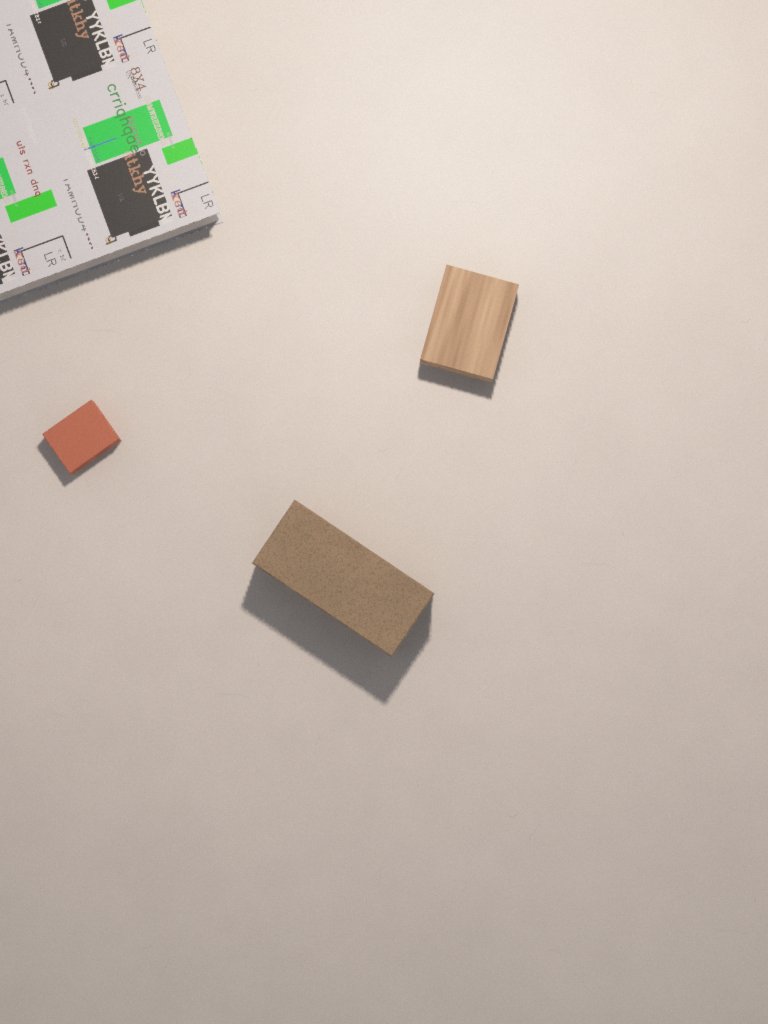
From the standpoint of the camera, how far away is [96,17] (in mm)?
1056

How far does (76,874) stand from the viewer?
106.7 cm

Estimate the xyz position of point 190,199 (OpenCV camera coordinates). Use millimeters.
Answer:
(-96, -155, 1053)

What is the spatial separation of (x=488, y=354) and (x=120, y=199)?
0.652ft

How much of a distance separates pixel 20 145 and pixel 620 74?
0.306 meters

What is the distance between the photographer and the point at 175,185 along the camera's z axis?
105.3 centimetres

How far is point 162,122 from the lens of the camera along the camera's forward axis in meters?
1.054

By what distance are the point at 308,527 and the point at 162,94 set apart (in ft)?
0.750

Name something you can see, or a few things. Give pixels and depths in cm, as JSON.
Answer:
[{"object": "box", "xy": [343, 578], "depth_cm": 103.6}]

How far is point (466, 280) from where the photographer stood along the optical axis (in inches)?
41.67

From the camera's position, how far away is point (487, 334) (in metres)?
1.058

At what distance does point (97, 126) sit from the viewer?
1.054 m

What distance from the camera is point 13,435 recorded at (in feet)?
3.528

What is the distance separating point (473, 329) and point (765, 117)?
0.616 ft

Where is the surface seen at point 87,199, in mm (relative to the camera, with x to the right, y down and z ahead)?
(-148, -155, 1053)
